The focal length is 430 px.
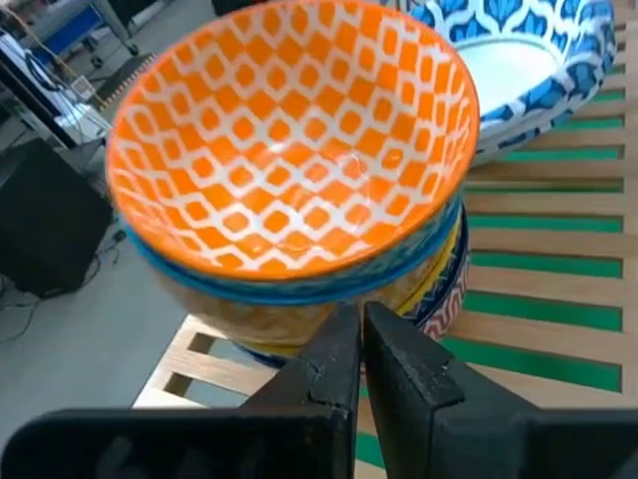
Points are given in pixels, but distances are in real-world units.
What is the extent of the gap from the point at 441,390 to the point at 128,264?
2291 mm

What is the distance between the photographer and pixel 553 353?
0.600 ft

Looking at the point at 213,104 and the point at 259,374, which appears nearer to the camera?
the point at 213,104

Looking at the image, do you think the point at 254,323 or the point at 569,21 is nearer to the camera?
the point at 254,323

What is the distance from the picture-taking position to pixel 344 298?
0.118 metres

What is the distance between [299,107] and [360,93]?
27 millimetres

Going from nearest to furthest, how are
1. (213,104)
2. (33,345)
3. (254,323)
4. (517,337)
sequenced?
(254,323)
(213,104)
(517,337)
(33,345)

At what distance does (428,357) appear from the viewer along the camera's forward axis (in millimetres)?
73

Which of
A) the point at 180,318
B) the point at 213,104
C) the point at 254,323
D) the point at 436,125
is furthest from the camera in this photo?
the point at 180,318

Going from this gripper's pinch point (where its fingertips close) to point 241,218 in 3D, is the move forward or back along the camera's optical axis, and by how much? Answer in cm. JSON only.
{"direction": "forward", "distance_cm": 6.6}

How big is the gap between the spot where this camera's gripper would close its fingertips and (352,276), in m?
0.011

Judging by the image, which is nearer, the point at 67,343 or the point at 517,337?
the point at 517,337

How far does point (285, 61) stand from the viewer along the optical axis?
175 millimetres

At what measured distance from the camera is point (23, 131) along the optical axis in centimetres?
364.1

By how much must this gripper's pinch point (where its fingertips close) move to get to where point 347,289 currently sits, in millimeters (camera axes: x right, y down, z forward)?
(-3, -7, 7)

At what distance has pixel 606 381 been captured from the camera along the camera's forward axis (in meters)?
0.182

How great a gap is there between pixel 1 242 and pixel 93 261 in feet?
1.436

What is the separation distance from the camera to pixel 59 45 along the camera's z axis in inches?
149.22

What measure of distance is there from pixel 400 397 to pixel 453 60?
11.1 centimetres

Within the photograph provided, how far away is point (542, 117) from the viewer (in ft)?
0.695

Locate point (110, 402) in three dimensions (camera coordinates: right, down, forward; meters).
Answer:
(-0.783, 0.613, 1.605)

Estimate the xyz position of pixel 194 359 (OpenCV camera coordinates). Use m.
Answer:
(-0.074, 0.072, 0.257)

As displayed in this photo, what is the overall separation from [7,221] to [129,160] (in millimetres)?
2162

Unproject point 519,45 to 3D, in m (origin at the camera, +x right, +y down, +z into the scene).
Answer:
(0.141, -0.136, 0.302)

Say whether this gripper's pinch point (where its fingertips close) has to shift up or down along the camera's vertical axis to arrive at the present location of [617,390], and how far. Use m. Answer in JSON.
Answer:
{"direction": "down", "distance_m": 0.043}

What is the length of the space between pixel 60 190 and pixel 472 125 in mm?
2461

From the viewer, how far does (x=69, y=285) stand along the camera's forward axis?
2.113 meters
